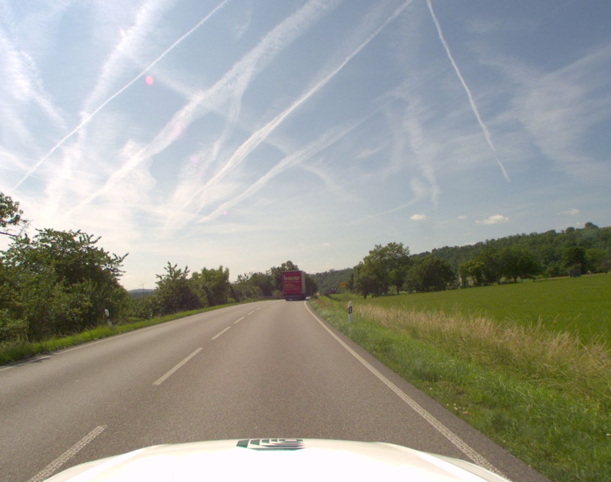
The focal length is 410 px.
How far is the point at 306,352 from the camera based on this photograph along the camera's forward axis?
9.37m

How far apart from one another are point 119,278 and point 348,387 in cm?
3258

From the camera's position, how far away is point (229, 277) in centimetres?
5626

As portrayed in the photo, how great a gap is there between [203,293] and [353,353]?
37.4 meters

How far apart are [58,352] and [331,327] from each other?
931cm

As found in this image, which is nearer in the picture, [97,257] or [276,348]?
[276,348]

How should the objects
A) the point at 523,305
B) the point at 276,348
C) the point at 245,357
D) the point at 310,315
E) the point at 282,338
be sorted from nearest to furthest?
the point at 245,357 → the point at 276,348 → the point at 282,338 → the point at 310,315 → the point at 523,305

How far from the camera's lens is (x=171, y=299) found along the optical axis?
3603 cm

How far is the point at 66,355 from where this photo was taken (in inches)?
363

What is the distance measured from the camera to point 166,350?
31.8 ft

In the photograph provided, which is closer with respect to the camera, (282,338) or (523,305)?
(282,338)

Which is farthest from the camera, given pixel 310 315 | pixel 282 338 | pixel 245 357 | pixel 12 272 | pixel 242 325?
pixel 12 272

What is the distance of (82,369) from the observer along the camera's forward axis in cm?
732

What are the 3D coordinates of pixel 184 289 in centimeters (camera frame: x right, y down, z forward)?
(-1142, 449, 3658)

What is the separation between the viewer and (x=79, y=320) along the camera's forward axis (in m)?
25.0

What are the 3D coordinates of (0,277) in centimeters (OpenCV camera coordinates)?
(-2151, 243, 2632)

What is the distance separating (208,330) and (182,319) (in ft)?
27.9

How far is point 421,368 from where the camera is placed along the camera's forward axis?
22.7 feet

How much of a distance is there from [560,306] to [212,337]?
18.1 m

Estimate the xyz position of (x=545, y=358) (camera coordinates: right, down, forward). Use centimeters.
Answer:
(406, 203, 726)

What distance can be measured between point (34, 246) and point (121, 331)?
74.8ft

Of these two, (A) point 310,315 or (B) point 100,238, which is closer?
(A) point 310,315

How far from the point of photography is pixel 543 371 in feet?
22.0
